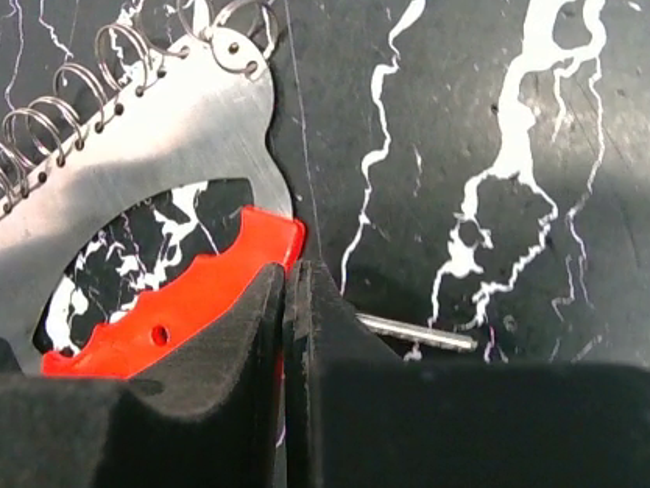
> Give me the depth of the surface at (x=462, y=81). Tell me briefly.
From the lens, the surface at (x=462, y=81) is about 16.0 cm away.
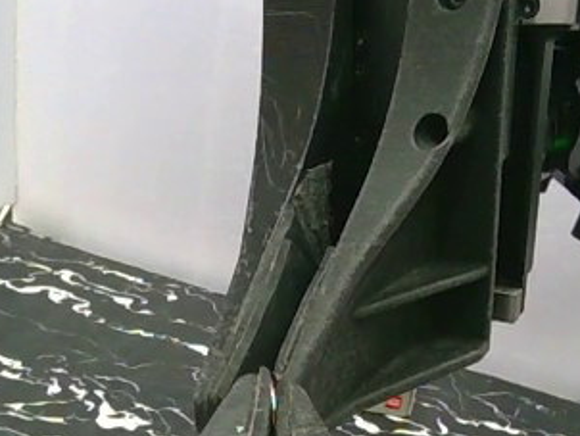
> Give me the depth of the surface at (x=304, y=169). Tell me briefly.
From the lens, the surface at (x=304, y=169) is about 18.5 cm away.
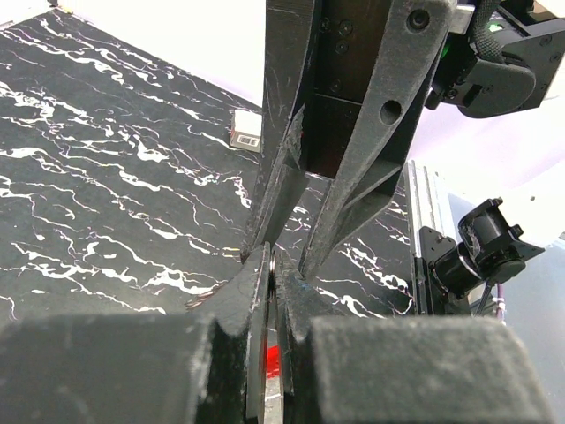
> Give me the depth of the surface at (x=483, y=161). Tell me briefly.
From the lens, the surface at (x=483, y=161) is about 68.8 cm away.
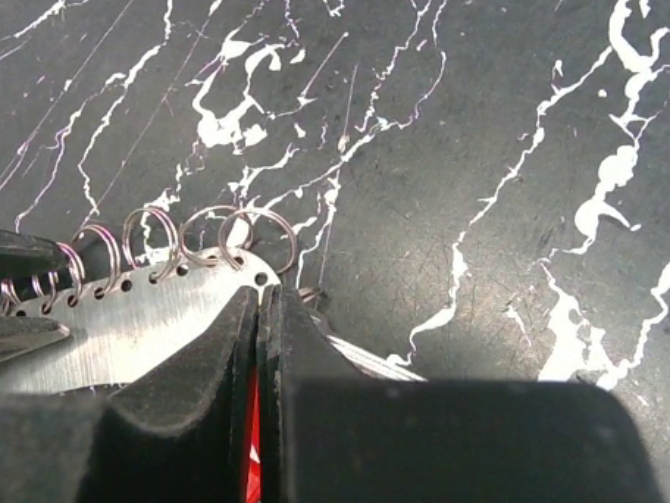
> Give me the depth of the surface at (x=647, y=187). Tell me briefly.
From the lens, the surface at (x=647, y=187) is about 16.5 cm away.
